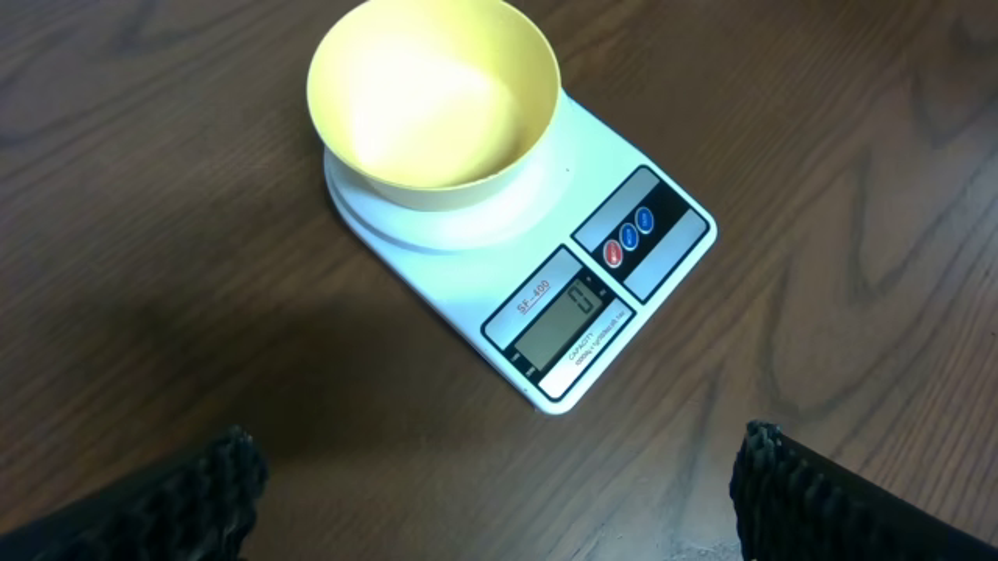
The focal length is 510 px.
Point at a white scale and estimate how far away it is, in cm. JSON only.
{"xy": [546, 267], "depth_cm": 27.4}
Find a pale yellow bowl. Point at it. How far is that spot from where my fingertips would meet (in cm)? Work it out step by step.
Where the fingertips would meet: pixel (497, 460), depth ≈ 9.5 cm
Pale yellow bowl: pixel (434, 78), depth ≈ 28.7 cm
Ahead = object depth − fingertip depth = 28.7 − 9.5 = 19.2 cm
Right of the fingertips ≈ -3.8 cm
Down from the fingertips ≈ -14.9 cm
Total distance = √(ahead² + right² + down²) = √(19.2² + (-3.8)² + (-14.9)²) = 24.6 cm
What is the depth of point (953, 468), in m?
0.27
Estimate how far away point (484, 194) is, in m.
0.24
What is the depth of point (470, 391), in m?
0.27
